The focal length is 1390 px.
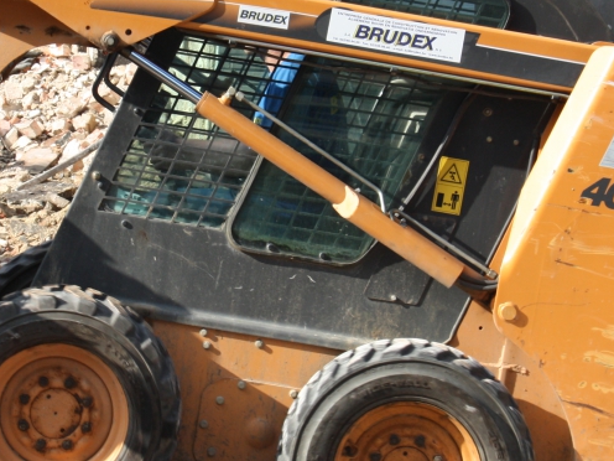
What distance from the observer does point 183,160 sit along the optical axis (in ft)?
17.5

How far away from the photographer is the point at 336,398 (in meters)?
4.99

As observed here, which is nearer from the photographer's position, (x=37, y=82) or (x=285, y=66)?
(x=285, y=66)

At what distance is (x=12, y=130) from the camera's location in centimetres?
1199

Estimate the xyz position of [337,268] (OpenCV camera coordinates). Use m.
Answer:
(0.11, 0.14, 5.28)

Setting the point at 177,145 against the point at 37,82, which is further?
the point at 37,82

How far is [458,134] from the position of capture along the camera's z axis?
17.4 feet

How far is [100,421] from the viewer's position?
5122 millimetres

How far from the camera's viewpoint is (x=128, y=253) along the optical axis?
17.5 feet

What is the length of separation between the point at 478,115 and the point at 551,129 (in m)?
0.27

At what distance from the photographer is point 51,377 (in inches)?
202

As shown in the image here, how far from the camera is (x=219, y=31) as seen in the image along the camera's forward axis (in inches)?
203

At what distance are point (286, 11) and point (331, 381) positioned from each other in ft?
4.49

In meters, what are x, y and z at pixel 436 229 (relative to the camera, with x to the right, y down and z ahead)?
(0.48, 0.00, 5.31)

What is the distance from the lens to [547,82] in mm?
5206

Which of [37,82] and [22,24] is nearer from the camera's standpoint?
[22,24]

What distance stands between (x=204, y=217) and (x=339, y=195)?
1.76 feet

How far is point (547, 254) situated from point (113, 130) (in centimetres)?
170

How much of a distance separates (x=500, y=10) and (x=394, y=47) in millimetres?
451

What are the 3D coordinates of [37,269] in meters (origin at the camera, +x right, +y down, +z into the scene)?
(-1.11, 0.16, 5.63)

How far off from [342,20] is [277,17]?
0.24 meters
